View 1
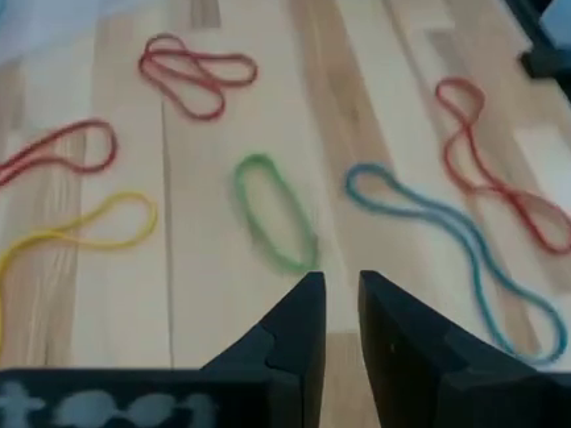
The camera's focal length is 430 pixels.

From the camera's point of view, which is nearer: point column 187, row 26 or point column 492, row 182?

point column 492, row 182

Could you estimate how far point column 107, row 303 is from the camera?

approximately 209 millimeters

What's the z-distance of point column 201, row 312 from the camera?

approximately 208 millimeters

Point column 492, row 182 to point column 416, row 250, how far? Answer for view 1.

approximately 71 millimeters

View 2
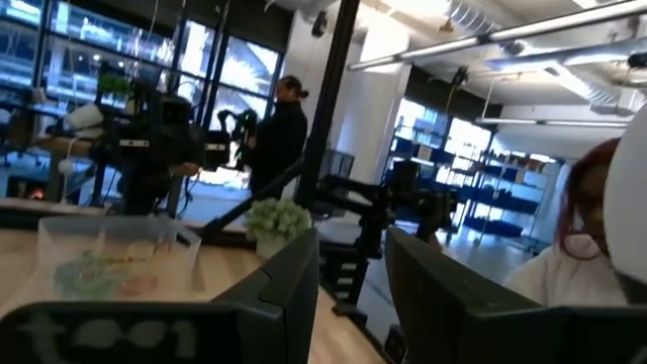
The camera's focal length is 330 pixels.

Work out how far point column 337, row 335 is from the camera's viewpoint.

approximately 511 millimeters

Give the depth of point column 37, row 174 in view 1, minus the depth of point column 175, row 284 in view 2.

-298 millimeters

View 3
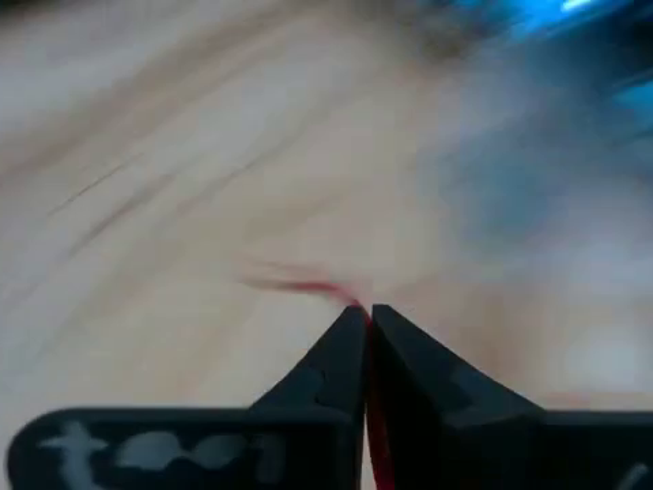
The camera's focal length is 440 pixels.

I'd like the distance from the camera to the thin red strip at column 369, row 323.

approximately 95 millimeters

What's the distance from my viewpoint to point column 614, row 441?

approximately 35 millimeters

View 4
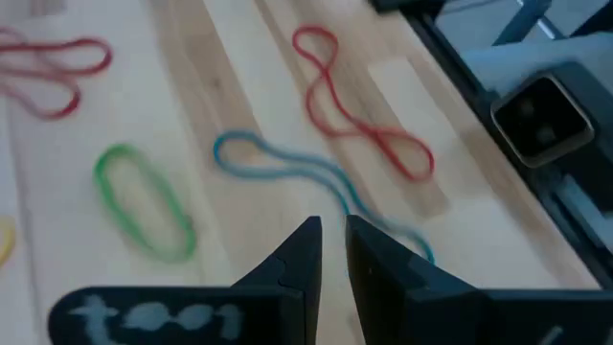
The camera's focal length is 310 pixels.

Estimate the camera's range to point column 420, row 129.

approximately 204 millimeters

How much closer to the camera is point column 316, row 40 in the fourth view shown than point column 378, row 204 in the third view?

36 millimeters

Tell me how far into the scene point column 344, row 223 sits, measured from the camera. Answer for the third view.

approximately 243 millimeters

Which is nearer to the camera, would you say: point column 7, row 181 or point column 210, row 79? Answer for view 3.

point column 7, row 181

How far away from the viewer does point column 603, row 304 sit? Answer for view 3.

approximately 273 millimeters

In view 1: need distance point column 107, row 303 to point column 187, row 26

approximately 205 millimeters

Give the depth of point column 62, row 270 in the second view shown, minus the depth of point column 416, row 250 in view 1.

196 millimeters

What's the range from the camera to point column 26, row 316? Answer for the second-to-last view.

approximately 165 millimeters

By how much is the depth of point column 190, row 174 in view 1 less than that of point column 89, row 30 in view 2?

3196 millimeters

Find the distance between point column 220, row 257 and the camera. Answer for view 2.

approximately 693 millimeters

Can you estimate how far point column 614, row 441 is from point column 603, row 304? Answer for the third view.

approximately 283 millimeters

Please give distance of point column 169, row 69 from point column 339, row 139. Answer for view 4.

approximately 121 millimeters

